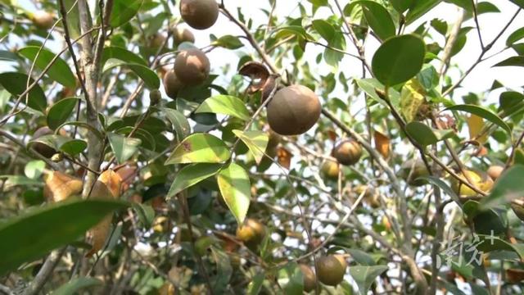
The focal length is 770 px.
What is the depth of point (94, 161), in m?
0.57
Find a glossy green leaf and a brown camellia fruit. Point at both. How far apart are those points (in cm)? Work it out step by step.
Glossy green leaf: pixel (482, 115), depth ≈ 53.2 cm
Brown camellia fruit: pixel (293, 110), depth ≈ 55.5 cm
Difference across the image ≈ 13.0 cm
Depth difference = 55.5 - 53.2 = 2.3 cm
Total distance = √(difference across the image² + depth difference²) = √(13.0² + 2.3²) = 13.2 cm
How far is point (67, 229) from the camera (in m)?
0.31
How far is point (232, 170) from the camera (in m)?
0.52
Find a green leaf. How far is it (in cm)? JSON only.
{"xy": [200, 150], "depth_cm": 51.5}
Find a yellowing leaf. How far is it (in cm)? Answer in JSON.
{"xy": [104, 192], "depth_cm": 53.9}
